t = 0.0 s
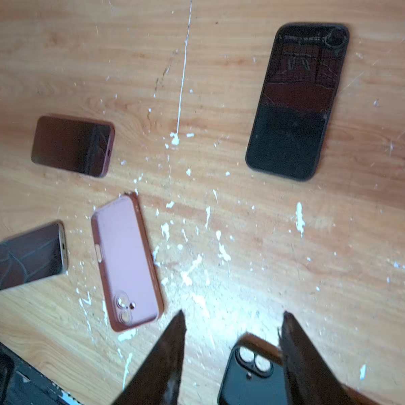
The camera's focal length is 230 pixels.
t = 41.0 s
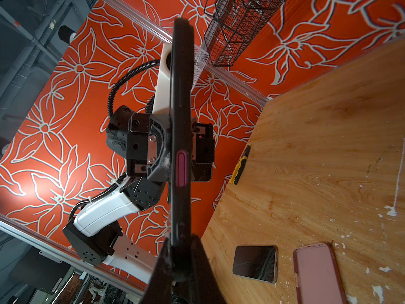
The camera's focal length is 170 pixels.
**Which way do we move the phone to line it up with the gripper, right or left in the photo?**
left

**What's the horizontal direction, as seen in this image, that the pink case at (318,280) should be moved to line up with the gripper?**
left

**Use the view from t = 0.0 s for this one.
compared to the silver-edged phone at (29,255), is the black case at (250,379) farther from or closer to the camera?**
closer

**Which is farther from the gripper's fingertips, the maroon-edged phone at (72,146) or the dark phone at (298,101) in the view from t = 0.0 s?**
maroon-edged phone

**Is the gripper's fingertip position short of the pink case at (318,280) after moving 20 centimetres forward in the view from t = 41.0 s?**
No

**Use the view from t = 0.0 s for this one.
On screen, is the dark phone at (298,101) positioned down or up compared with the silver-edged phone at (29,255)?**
up

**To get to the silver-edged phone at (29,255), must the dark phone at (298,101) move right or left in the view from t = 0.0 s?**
left

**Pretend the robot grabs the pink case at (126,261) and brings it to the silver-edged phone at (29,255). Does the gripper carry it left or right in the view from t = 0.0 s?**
left

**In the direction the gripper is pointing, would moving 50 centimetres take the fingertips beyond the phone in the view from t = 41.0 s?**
Yes

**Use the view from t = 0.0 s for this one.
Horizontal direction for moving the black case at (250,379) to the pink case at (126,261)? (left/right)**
left

